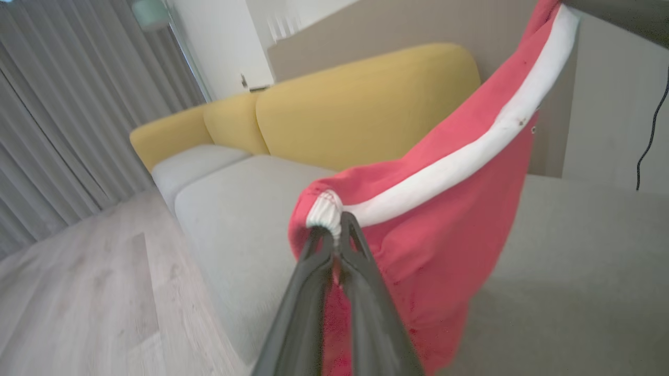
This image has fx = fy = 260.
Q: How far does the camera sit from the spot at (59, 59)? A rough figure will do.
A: 220cm
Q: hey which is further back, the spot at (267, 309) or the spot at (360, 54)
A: the spot at (360, 54)
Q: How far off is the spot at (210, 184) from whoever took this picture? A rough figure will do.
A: 116cm
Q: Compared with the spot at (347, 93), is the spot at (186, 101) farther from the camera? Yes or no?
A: yes
